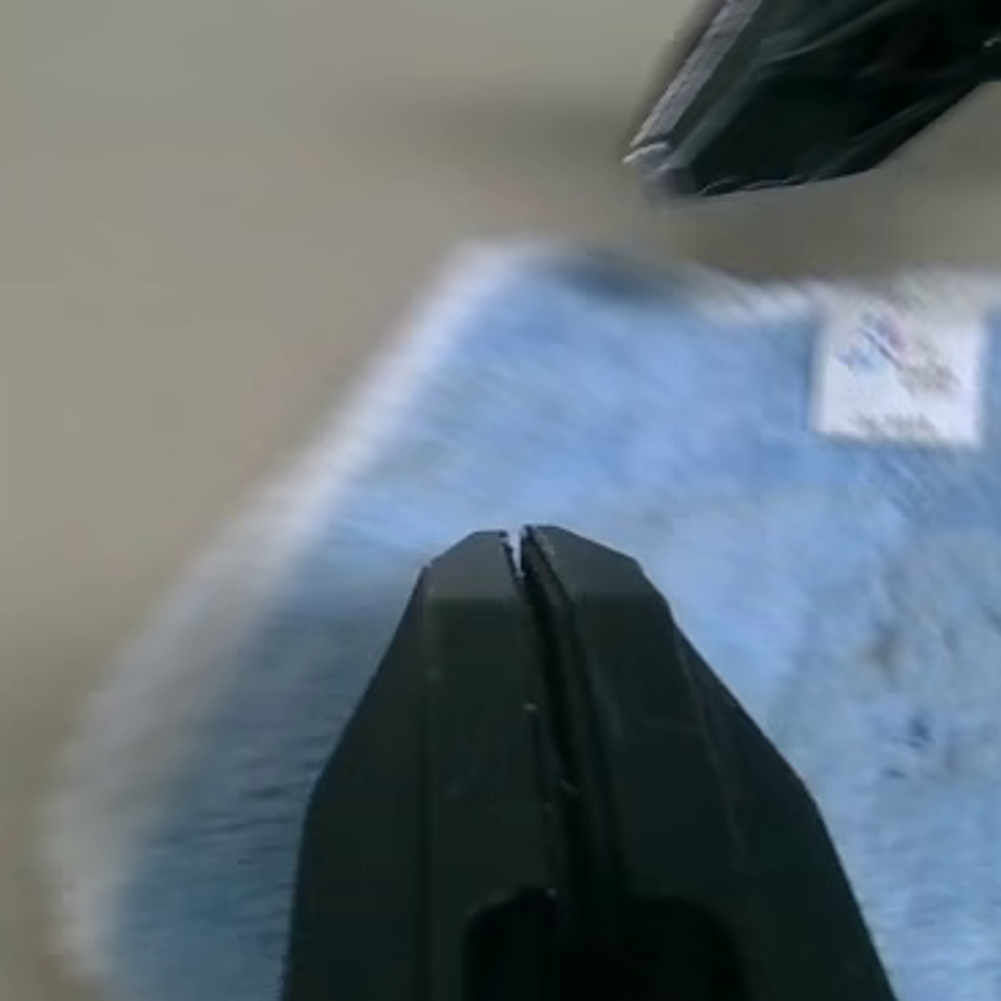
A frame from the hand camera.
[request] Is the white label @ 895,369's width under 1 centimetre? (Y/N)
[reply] N.
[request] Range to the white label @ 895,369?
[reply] 15.8 centimetres.
